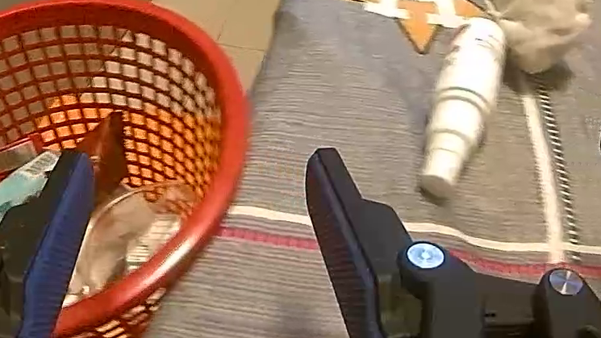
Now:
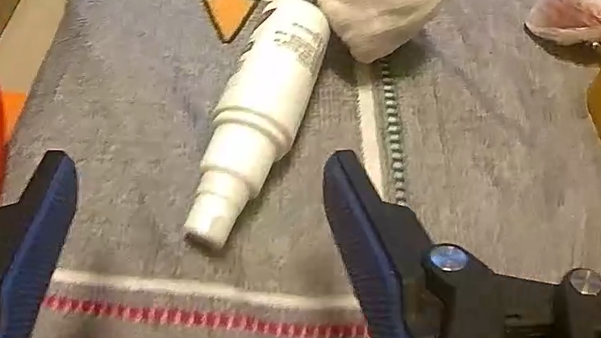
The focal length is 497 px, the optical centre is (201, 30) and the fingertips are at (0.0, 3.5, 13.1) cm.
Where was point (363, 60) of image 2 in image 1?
[528, 71]
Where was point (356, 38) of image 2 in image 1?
[527, 50]
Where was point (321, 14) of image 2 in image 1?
[502, 31]
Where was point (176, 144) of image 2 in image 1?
[399, 122]
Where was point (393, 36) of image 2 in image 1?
[553, 52]
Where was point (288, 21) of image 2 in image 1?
[483, 32]
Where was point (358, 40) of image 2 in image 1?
[528, 52]
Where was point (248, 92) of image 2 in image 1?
[463, 78]
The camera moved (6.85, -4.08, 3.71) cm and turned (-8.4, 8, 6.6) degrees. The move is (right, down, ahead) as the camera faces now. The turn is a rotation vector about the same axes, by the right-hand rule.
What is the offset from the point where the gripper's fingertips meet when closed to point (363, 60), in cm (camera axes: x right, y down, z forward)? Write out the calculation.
In image 1: (528, 71)
Lens distortion: noticeable, but triangulation still works here
Corrected for the turn = (528, 71) rotated by (8.4, -8, -6.6) degrees = (436, -34)
Parallax in y = -34 − 60 = -94 px
Pixels from centre = -34 − 30 = -64 px
Depth = (focal length × move down − pixels from centre × move ahead) ÷ parallax = (497 × (-4.08) − (-64) × 3.71) ÷ (-94) = (-2027.76 − (-237.44)) ÷ (-94) = -1790.32 ÷ (-94) = 19.0 cm
Right of the camera ≈ 6.4 cm
Down from the camera ≈ 1.2 cm
Offset = (right, down, depth) − fingertips = (6.4, 1.2, 19.0) − (0.0, 3.5, 13.1) = (6.4, -2.3, 5.9) cm
Would closing now pinch that exact spot? no
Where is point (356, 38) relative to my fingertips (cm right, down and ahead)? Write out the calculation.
In image 1: (527, 50)
Lens distortion: noticeable, but triangulation still works here
Corrected for the turn = (527, 50) rotated by (8.4, -8, -6.6) degrees = (434, -53)
Parallax in y = -53 − 38 = -91 px
Pixels from centre = -53 − 30 = -83 px
Depth = (focal length × move down − pixels from centre × move ahead) ÷ parallax = (497 × (-4.08) − (-83) × 3.71) ÷ (-91) = (-2027.76 − (-307.93)) ÷ (-91) = -1719.83 ÷ (-91) = 18.9 cm
Right of the camera ≈ 6.1 cm
Down from the camera ≈ 0.3 cm
Offset = (right, down, depth) − fingertips = (6.1, 0.3, 18.9) − (0.0, 3.5, 13.1) = (6.1, -3.2, 5.8) cm
Would closing now pinch that exact spot? no
